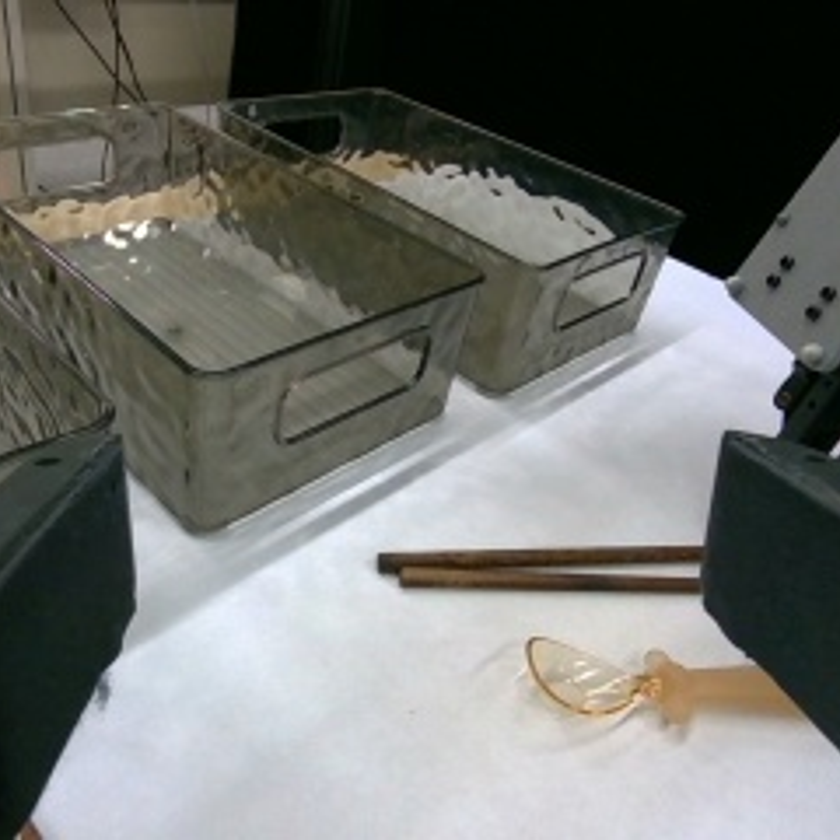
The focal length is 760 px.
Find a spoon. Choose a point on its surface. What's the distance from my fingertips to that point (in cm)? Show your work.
Where the fingertips would meet: pixel (424, 471), depth ≈ 11.4 cm
Spoon: pixel (596, 680), depth ≈ 26.5 cm
Forward = object depth - fingertip depth = 26.5 - 11.4 = 15.1 cm
Right of the fingertips ≈ 7.3 cm
Down from the fingertips ≈ 8.3 cm
Distance = sqrt(forward^2 + right^2 + down^2) = sqrt(15.1^2 + 7.3^2 + 8.3^2) = 18.7 cm
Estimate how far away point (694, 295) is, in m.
0.540
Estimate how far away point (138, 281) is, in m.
0.438
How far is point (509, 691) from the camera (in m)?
0.256
